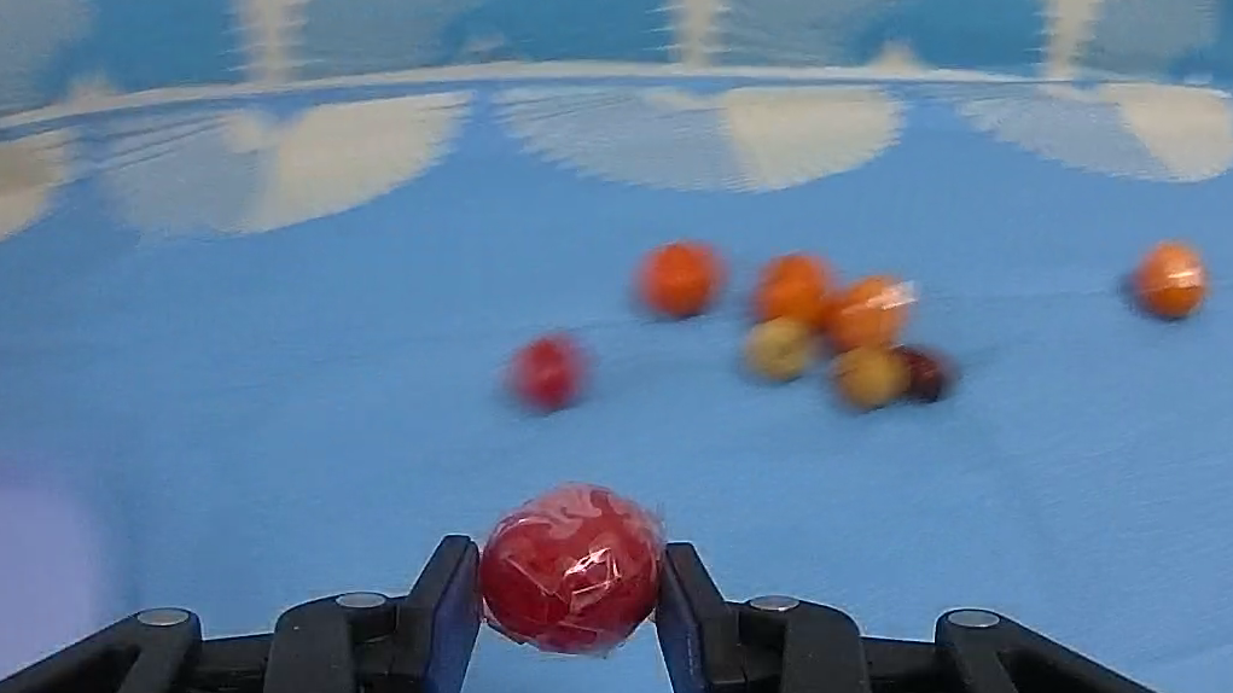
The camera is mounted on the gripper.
What is the depth value of the red fruit @ (566, 574)? A rough figure will do. Write numbers in words.
Thirteen centimetres
Before I do anything, I need to know how wide the orange @ (681, 279) is. A rough figure will do. Write numbers in words.
Four centimetres
Estimate the red fruit @ (566, 574)'s real width, not how big it looks in the image. A rough figure will do. Write numbers in words.
Three centimetres
distance from camera to the orange @ (681, 279)? A rough figure will do. Write numbers in words.
Forty centimetres
